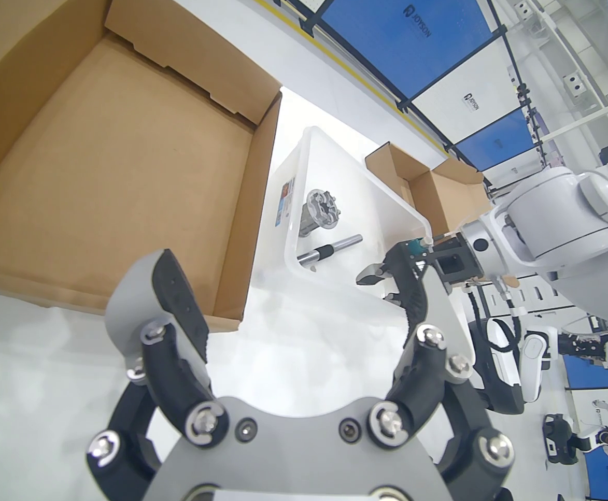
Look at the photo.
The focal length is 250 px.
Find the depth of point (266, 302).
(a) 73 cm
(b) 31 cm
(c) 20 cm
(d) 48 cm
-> b
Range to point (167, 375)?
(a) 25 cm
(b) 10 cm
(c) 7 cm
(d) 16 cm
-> c
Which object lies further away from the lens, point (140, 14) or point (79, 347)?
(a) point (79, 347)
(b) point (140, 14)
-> b
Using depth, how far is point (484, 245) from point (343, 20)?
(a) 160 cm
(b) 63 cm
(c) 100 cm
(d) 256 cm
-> d
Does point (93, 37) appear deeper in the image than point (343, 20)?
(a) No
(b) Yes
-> a
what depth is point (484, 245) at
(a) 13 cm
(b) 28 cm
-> b
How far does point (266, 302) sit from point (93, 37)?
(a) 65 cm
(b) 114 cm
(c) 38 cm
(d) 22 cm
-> c
